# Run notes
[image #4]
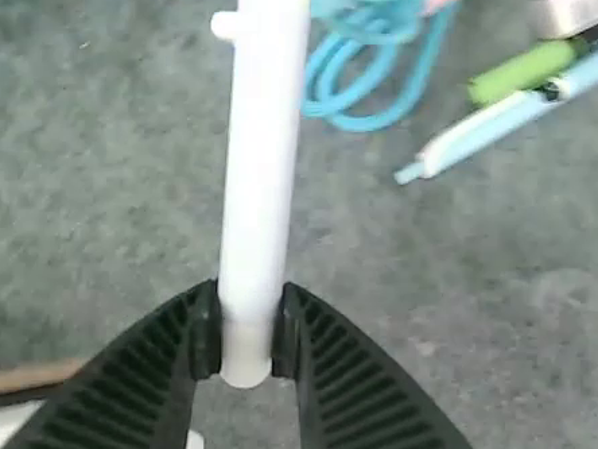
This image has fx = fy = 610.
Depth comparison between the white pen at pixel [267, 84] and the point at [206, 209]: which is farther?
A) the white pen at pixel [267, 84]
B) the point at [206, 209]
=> B
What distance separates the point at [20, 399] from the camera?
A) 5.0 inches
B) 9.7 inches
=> B
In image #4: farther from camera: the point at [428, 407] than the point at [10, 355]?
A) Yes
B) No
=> B
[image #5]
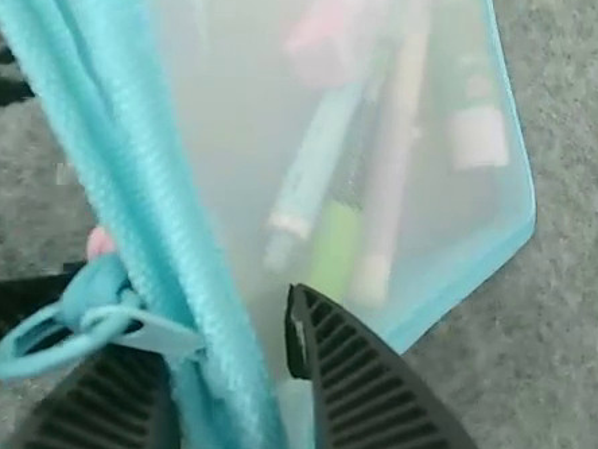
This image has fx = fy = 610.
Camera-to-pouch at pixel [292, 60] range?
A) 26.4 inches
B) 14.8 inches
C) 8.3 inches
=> C
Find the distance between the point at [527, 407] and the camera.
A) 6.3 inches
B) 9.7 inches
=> B
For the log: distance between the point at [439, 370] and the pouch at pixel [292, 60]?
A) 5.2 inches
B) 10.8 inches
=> A
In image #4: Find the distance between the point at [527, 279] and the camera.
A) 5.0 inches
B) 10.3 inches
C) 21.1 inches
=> B
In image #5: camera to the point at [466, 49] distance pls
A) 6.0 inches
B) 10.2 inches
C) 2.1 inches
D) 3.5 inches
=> B
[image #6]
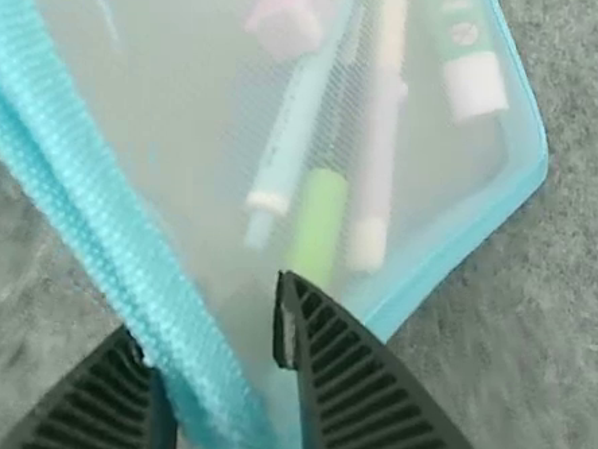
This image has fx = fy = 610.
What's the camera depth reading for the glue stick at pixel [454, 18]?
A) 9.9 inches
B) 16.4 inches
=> A
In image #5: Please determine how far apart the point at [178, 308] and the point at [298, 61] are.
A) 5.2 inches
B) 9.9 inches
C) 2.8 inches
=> A
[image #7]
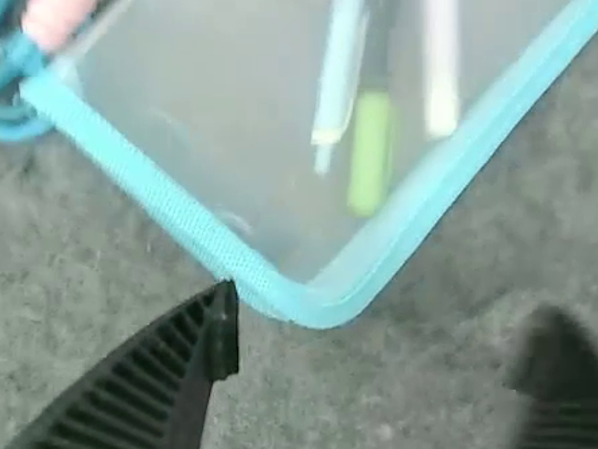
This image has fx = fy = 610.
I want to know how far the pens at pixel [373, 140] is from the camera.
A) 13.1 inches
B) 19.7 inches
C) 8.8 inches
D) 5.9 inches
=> C
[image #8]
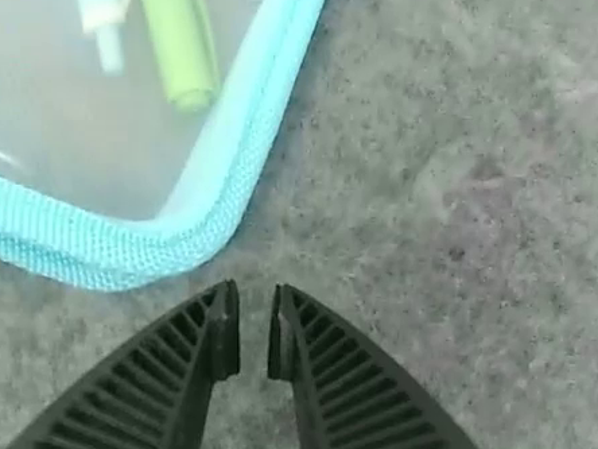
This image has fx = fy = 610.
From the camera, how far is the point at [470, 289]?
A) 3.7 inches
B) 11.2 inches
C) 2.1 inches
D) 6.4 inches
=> D
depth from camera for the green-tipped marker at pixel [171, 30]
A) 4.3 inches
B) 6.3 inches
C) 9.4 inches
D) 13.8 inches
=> B
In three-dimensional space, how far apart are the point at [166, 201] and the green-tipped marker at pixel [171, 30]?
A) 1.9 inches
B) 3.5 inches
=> A
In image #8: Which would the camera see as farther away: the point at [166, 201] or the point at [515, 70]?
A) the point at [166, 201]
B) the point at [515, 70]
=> B
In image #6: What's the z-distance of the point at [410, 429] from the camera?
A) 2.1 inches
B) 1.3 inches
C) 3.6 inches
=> C
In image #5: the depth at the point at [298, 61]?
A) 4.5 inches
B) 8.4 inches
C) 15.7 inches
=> B
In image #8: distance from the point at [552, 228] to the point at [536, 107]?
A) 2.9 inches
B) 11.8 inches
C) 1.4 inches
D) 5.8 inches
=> C
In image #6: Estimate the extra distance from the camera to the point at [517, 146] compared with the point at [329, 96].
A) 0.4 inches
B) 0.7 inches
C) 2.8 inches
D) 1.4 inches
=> D
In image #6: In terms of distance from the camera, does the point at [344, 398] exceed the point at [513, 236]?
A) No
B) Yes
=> A
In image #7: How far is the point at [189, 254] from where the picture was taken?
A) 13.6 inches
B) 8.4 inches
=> B
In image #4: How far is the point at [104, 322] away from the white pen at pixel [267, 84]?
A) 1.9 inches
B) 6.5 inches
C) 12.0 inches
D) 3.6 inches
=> B
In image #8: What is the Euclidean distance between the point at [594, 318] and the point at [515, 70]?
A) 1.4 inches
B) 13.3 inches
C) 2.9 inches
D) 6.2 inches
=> C
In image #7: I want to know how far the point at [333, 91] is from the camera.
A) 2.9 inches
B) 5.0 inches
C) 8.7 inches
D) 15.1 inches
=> C
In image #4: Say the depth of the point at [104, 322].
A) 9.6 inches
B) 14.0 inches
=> A
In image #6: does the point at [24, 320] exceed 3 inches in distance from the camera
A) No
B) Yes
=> B
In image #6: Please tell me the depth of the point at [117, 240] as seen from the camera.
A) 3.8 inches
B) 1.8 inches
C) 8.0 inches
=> A
